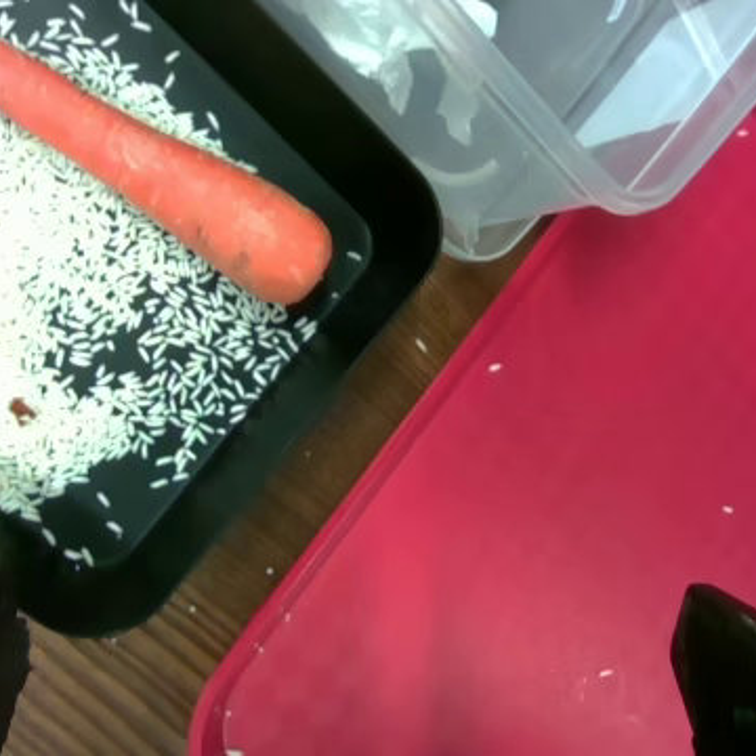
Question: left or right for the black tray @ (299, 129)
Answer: Left.

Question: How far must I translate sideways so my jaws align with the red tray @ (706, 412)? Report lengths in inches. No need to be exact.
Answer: Right by 7 in.

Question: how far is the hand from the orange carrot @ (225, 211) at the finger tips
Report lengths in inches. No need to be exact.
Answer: 6 in.

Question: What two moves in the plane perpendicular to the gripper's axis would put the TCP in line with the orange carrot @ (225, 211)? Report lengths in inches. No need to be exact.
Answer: Left by 2 in; up by 1 in.

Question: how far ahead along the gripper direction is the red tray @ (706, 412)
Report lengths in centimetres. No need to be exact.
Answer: 22 cm.

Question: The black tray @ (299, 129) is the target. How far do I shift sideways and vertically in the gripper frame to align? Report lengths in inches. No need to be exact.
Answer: Left by 1 in; up by 2 in.

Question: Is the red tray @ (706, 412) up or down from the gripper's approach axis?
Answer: Down.

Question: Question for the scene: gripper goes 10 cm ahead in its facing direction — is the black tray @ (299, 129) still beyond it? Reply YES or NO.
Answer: YES.

